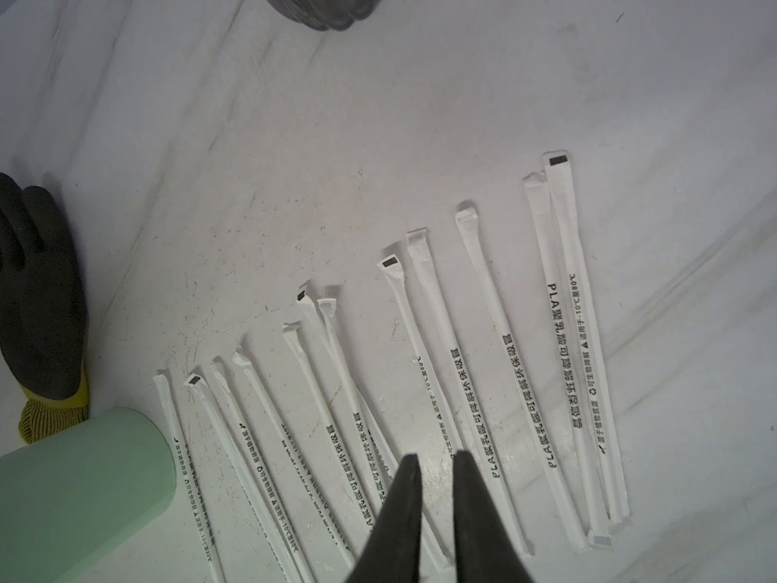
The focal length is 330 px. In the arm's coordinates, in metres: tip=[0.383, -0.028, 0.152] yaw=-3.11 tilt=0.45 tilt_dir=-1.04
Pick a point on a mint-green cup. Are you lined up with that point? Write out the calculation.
Mint-green cup: at (68, 494)
Where the gripper would land: (479, 348)
Offset right in the image ≈ -0.286 m
Offset up in the image ≈ -0.103 m
Image right, in the arm's axes = (cos(yaw), sin(yaw)) = (cos(-3.11), sin(-3.11)) = (-1.000, -0.032)
Image up, in the arm's axes = (-sin(yaw), cos(yaw)) = (0.032, -1.000)
Move = offset right · image right + offset up · image up = -0.286 · (-1.000, -0.032) + (-0.103) · (0.032, -1.000) = (0.283, 0.112) m
New position = tip + move = (0.383, -0.028) + (0.283, 0.112) = (0.666, 0.084) m
Length of the move = √(0.283² + 0.112²) = 0.304 m
Lined up (within 0.02 m)? 0.304 ≥ 0.02, so no
